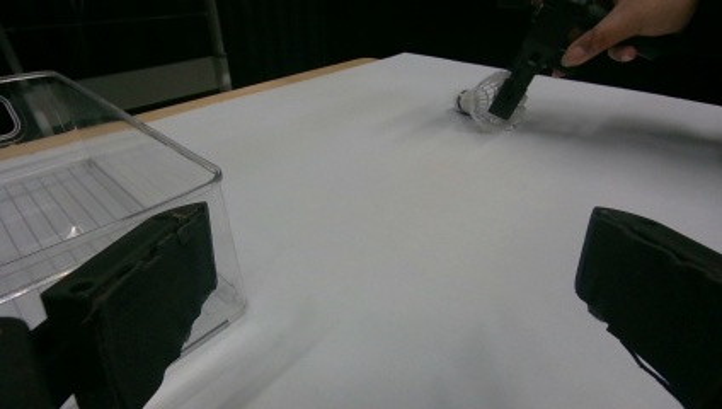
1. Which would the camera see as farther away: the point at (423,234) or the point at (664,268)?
point at (423,234)
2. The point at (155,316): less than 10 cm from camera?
Yes
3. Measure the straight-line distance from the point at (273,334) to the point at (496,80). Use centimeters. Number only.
34.3
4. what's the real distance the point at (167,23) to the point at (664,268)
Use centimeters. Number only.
175.3
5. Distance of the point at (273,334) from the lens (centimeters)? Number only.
17.6
